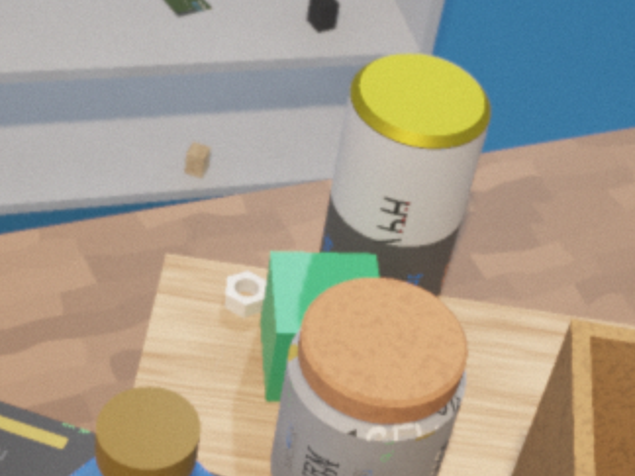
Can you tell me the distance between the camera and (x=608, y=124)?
228.8 centimetres

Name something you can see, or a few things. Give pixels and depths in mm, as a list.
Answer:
- jar (369,402): 543 mm
- nut (242,302): 685 mm
- can (406,165): 626 mm

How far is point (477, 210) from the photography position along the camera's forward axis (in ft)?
2.522

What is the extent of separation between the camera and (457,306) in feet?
2.347

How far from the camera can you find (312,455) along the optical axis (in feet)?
1.887

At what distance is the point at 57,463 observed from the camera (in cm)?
57.4

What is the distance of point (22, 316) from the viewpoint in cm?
67.6
